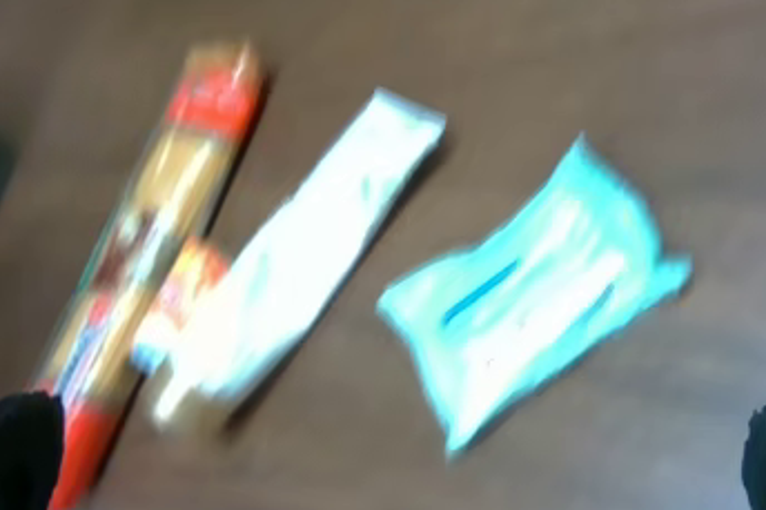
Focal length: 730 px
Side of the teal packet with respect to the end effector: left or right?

right

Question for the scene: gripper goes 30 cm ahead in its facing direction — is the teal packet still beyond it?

no

